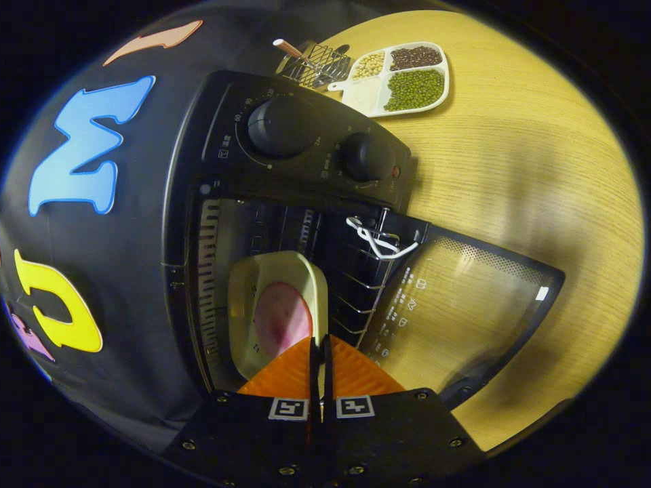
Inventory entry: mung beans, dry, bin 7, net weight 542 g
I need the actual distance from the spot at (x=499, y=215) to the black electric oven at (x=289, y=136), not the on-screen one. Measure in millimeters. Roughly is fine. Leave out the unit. 157
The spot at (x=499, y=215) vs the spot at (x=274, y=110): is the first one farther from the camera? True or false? true
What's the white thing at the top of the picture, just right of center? It's a divided white tray holding different beans or grains.
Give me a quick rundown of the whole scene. A gripper with orange fingers is reaching into a small black toaster oven, where there's a pale dish with something pink in it. The oven sits on a light wood-grain table, with a divided white tray of beans or grains nearby. Large colorful letters are on the dark surface to the left.
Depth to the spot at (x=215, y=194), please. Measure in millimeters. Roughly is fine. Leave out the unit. 95
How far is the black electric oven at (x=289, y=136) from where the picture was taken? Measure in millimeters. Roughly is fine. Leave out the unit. 90
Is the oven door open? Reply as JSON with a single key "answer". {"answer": "yes"}
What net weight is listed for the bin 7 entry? 542 g
